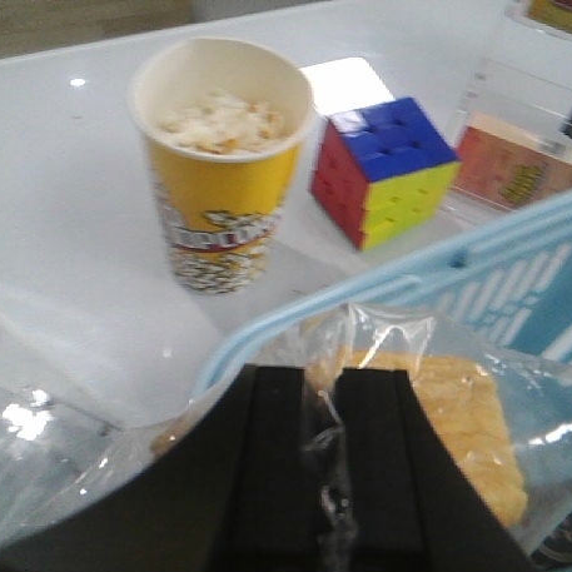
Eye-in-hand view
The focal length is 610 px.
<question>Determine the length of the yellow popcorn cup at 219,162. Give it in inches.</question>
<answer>approximately 7.2 inches</answer>
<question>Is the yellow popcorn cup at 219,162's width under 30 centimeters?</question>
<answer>yes</answer>
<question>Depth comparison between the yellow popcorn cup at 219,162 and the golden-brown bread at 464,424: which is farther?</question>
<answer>the yellow popcorn cup</answer>
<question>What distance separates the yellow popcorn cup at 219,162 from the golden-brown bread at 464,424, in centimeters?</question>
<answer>approximately 26.6 centimeters</answer>
